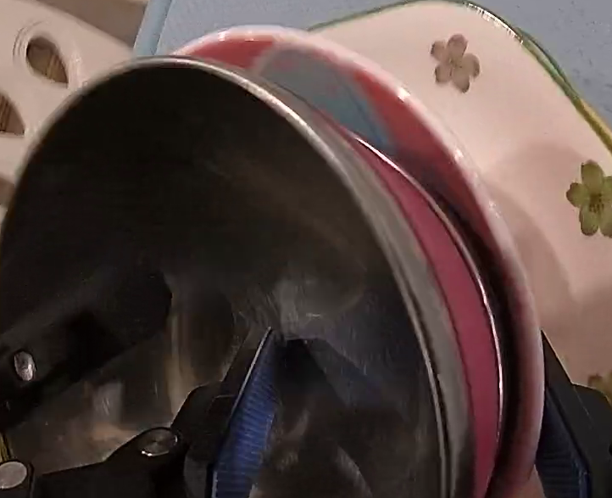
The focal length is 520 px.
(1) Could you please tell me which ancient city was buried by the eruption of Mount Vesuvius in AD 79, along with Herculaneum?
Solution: Pompeii was buried by that eruption.
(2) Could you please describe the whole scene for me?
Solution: A close-up view shows a shiny metal bowl with a pink outside, next to a dish with a red and grey-blue pattern. Behind them is a pale dish decorated with small flowers, and a white item with holes is at the upper left. Black gripper parts with blue pads reach in from the bottom.
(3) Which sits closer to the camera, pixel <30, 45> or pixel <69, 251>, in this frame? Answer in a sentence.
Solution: The nearer one is pixel <69, 251>.
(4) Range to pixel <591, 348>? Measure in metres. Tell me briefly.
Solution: Somewhere near 0.119 m.
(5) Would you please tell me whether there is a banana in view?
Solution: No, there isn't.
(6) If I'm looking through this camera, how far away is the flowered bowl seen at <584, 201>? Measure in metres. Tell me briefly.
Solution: 0.117 m.
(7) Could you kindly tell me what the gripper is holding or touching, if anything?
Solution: The gripper appears to be holding the rims of a metal bowl and the patterned dish beside it.
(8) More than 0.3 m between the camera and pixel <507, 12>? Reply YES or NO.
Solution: NO.
